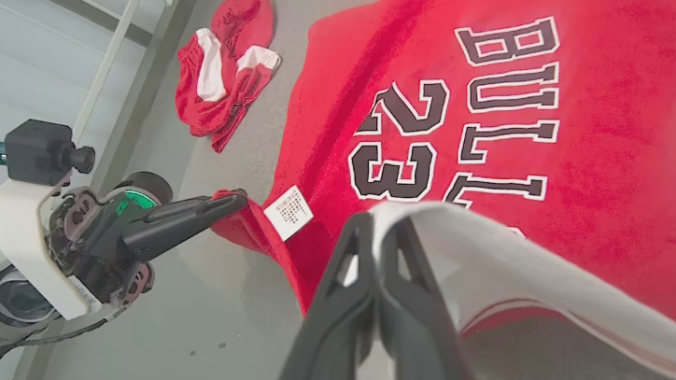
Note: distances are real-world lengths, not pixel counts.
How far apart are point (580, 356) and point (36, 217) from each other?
0.304 metres

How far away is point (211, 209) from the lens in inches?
13.27

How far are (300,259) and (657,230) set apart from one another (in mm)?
213

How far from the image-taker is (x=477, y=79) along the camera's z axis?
0.272 metres

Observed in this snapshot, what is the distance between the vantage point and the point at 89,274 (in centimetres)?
31.9

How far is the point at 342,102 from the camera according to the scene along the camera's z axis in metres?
0.359

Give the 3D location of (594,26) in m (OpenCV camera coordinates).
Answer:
(0.133, -0.085, 0.224)

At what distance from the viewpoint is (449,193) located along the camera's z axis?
0.870 feet

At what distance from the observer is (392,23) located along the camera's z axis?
0.339m

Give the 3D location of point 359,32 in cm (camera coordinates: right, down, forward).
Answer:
(1.7, -12.9, 36.9)

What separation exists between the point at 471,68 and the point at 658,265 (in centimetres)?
15.2

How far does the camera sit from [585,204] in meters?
0.205

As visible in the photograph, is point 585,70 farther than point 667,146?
Yes

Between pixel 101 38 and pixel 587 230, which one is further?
pixel 101 38

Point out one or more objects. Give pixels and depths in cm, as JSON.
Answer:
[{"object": "garment", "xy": [615, 90], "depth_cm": 20.7}]

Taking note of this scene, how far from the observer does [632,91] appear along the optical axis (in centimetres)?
20.1

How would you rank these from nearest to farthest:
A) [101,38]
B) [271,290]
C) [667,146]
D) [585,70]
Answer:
1. [667,146]
2. [585,70]
3. [271,290]
4. [101,38]

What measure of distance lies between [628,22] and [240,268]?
14.28 inches
